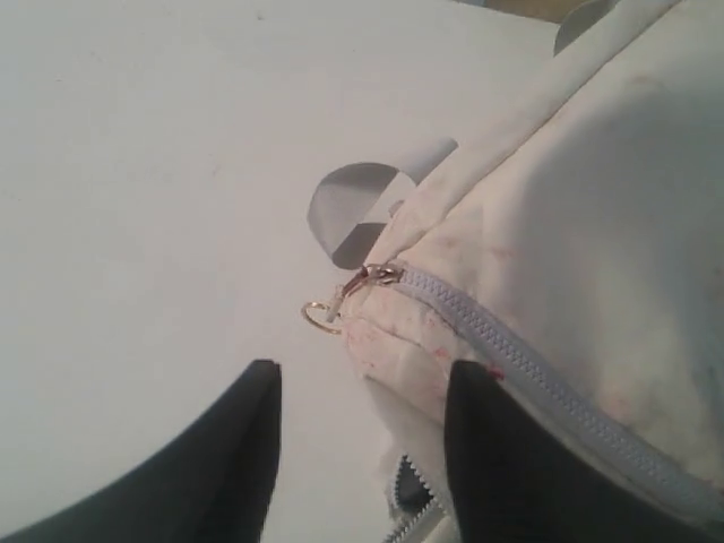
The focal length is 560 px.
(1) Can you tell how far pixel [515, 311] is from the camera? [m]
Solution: 0.25
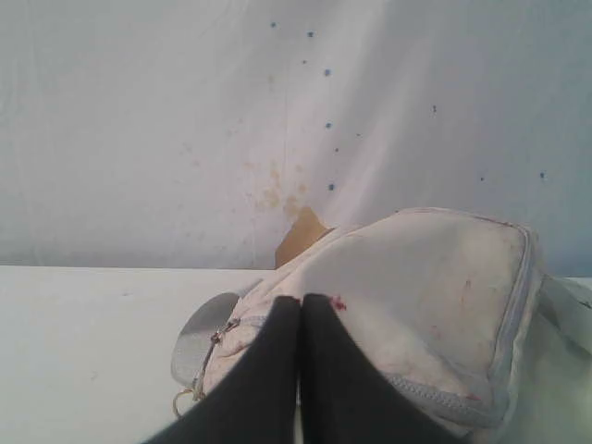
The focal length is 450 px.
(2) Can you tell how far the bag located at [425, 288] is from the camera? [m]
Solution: 0.39
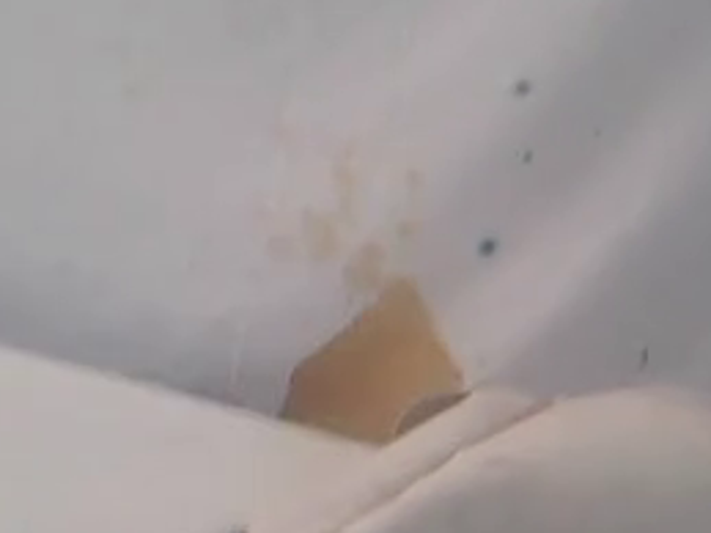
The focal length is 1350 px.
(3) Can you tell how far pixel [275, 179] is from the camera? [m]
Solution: 0.82
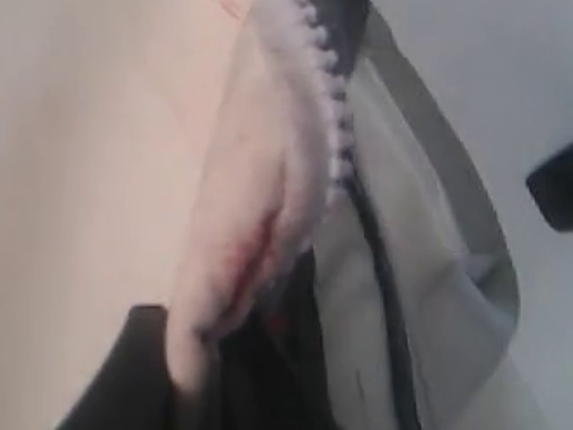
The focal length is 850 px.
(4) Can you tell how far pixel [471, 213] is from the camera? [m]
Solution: 0.44
